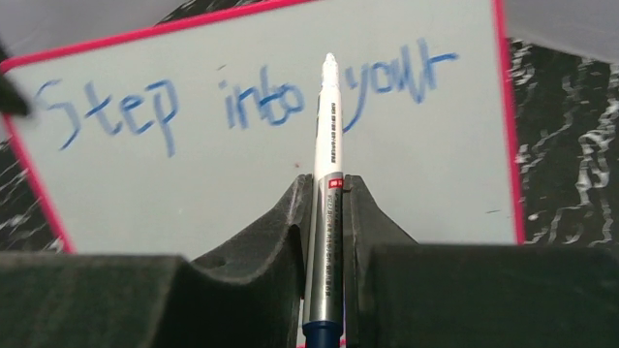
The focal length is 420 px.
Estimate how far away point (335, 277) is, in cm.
10.8
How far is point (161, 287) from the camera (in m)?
0.035
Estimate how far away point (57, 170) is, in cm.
30.3
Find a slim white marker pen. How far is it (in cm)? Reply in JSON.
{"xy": [323, 326], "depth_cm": 9.8}
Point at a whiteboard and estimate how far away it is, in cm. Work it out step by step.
Pixel: (163, 140)
Edge pixels: (11, 143), (511, 99)
Apparent span = √((511 - 11)² + (143 - 99)²) = 502 px
Actual span ≈ 35.2 cm
Distance from the camera = focal length · actual span / apparent span = 420 · 35.2 / 502 = 29.5 cm
